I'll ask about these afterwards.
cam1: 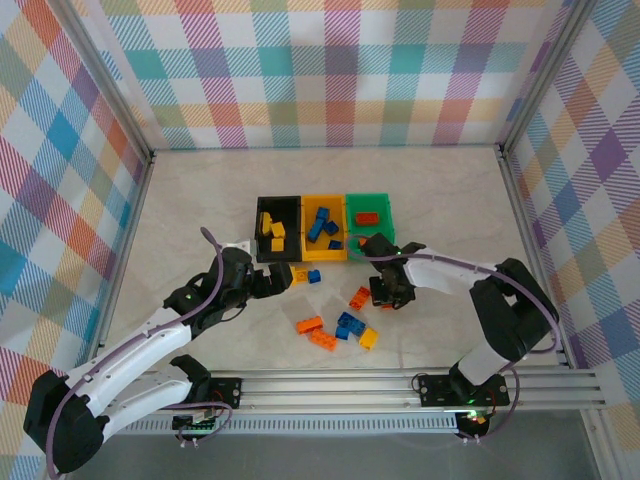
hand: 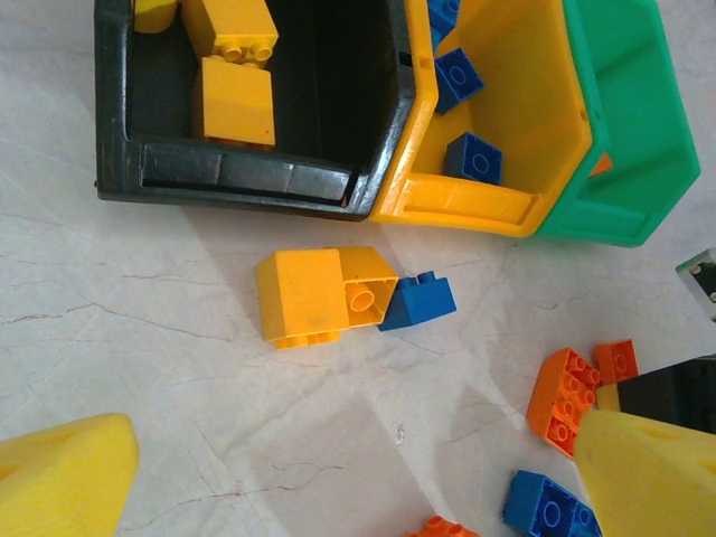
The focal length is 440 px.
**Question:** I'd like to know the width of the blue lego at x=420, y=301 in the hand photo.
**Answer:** Best guess: 2.5 centimeters.

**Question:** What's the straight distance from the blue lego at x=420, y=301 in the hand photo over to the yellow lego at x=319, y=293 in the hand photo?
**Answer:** They're about 5.6 centimeters apart.

